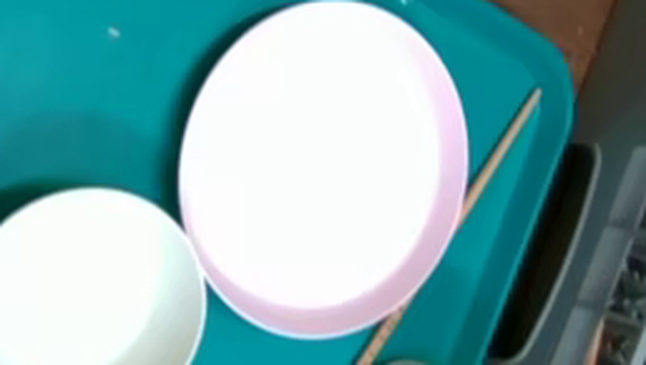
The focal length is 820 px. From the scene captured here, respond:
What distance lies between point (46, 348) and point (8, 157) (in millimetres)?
95

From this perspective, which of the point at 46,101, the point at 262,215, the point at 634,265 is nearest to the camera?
the point at 46,101

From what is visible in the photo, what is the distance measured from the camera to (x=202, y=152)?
0.426 m

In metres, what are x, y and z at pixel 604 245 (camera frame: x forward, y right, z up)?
(0.532, 0.171, -0.040)

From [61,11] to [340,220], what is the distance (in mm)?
196

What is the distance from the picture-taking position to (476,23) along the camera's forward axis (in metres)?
0.519

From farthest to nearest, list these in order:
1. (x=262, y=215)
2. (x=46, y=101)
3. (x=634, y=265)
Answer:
(x=634, y=265), (x=262, y=215), (x=46, y=101)

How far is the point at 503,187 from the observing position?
0.552 meters

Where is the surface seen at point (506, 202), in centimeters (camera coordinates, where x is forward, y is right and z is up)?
(55.5, 11.7, -1.4)

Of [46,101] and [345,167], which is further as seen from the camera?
[345,167]

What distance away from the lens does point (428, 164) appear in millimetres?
504

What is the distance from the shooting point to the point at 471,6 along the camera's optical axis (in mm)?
508

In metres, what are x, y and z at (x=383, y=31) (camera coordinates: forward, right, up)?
(0.470, 0.031, 0.083)

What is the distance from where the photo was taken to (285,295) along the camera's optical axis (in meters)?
0.468

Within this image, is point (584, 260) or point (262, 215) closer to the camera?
point (262, 215)

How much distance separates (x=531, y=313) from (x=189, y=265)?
255 mm

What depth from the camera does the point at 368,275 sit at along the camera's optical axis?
1.627 feet

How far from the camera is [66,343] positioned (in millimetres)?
389

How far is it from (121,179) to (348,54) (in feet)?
0.478

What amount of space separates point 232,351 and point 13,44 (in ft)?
0.677

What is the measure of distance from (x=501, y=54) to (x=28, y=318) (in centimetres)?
33.1

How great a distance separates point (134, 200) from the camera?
1.227 ft

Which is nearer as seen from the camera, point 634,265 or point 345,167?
point 345,167
